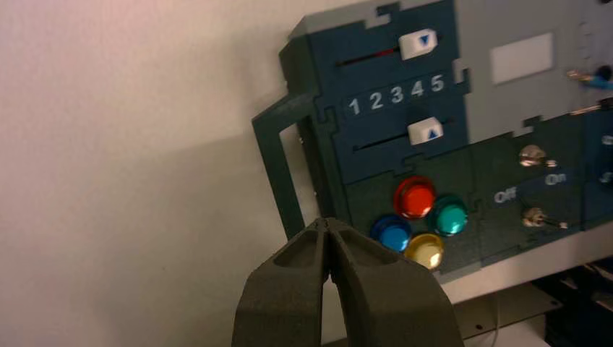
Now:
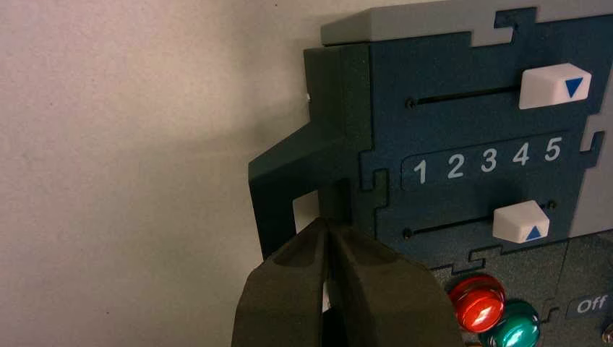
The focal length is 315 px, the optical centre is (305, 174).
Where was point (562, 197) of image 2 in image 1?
[455, 115]
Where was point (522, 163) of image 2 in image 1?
[419, 94]
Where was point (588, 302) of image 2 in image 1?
[502, 193]
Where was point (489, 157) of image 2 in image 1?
[395, 93]
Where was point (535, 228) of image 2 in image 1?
[432, 131]
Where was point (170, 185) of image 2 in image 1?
[201, 161]
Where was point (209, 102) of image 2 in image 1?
[221, 99]
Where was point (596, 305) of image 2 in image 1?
[510, 196]
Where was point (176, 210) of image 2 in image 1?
[206, 179]
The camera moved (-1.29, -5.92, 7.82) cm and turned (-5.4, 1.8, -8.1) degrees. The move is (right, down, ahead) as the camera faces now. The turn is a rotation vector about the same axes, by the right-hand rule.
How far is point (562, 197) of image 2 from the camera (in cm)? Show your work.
Same point in image 1: (455, 115)
Lens distortion: small
Corrected for the turn = (455, 115) rotated by (5.4, -1.8, 8.1) degrees = (455, 106)
Shift in x = 455 - 562 = -107 px
Pixels from centre = 455 - 305 = 150 px
Depth = (focal length × move right - pixels from centre × move ahead) / shift = (315 × (-1.29) - 150 × 7.82) / (-107) = (-406.35 - 1173) / (-107) = -1579.35 / (-107) = 14.8 cm
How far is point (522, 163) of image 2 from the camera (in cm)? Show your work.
Same point in image 1: (419, 94)
Lens distortion: small
Corrected for the turn = (419, 94) rotated by (5.4, -1.8, 8.1) degrees = (423, 79)
Shift in x = 423 - 522 = -99 px
Pixels from centre = 423 - 305 = 118 px
Depth = (focal length × move right - pixels from centre × move ahead) / shift = (315 × (-1.29) - 118 × 7.82) / (-99) = (-406.35 - 922.76) / (-99) = -1329.11 / (-99) = 13.4 cm
